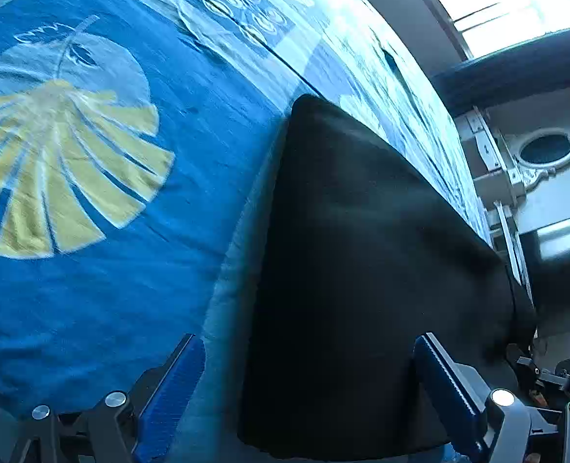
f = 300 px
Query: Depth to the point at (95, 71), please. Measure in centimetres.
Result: 12
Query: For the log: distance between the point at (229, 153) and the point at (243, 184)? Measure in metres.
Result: 0.02
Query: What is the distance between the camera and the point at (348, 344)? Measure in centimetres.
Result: 12
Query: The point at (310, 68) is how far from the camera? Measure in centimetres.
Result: 30
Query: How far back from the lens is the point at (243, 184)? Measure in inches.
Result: 7
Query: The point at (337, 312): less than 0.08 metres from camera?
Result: no
